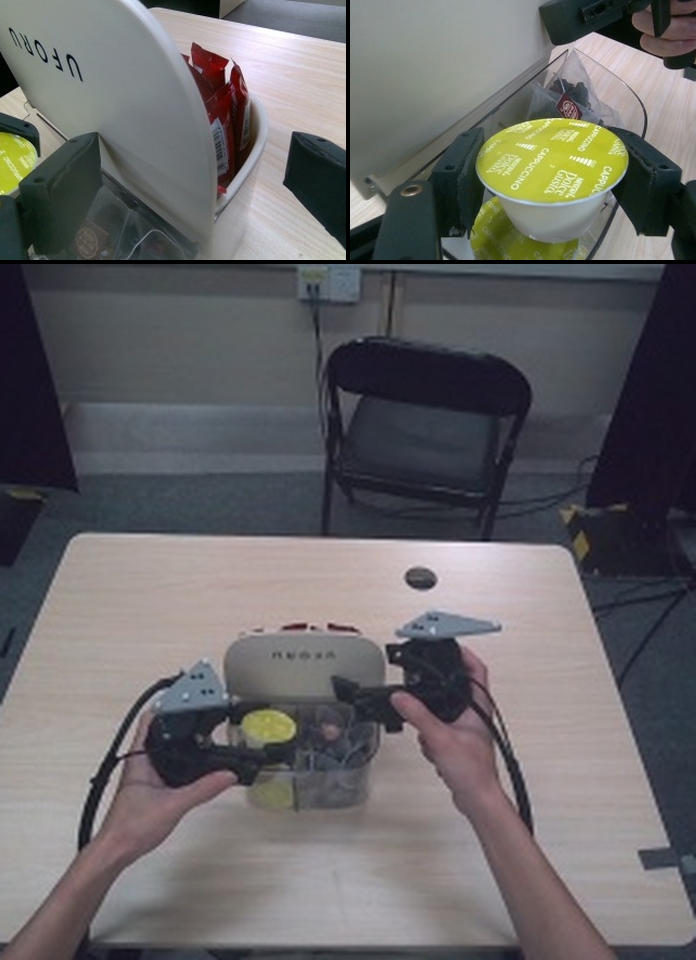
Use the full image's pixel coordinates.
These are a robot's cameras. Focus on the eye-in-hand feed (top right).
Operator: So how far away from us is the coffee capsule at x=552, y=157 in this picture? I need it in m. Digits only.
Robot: 0.078
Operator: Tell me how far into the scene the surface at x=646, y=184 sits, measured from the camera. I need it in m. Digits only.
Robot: 0.071
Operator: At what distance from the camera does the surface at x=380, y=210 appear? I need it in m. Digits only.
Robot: 0.199
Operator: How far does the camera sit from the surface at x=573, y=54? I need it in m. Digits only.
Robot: 0.179
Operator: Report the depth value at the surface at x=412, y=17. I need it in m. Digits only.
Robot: 0.073
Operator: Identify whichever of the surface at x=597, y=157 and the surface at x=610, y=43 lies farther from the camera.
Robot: surface at x=610, y=43
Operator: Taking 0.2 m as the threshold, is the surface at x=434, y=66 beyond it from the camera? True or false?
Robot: False
